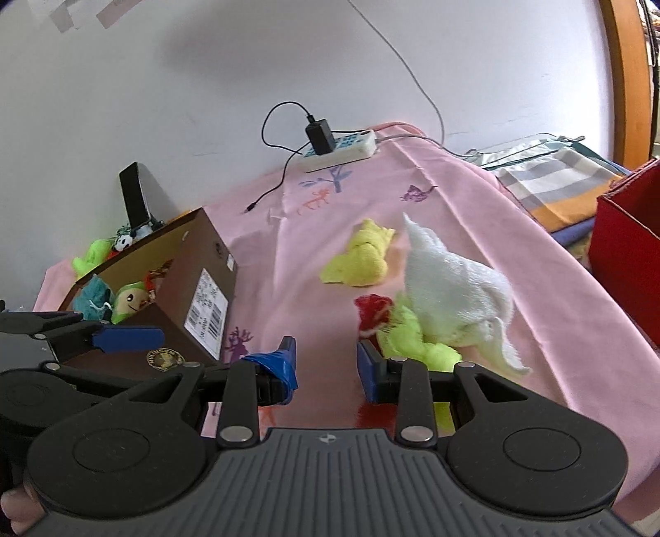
[INFO] the lime cloth at pixel <413, 343> camera range (inches): 7.6
[INFO] the brown box at pixel <194, 289> camera range (inches): 12.2
[INFO] the surface at <70, 265> camera range (inches): 28.1
[INFO] the surface at <137, 175> camera range (inches): 25.0
[INFO] the surface at <238, 235> camera range (inches): 20.9
